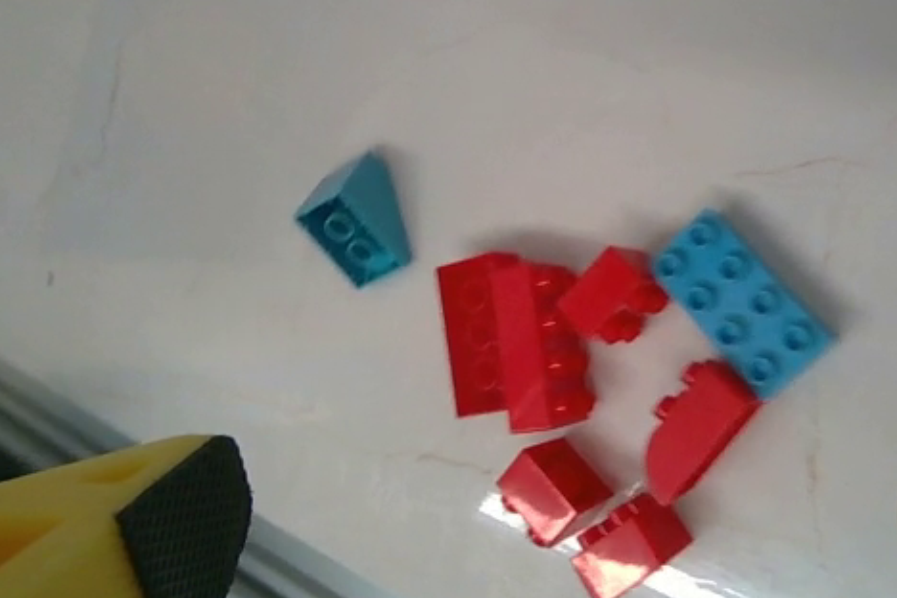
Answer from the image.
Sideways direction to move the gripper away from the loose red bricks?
right
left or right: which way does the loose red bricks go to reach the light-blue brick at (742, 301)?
right
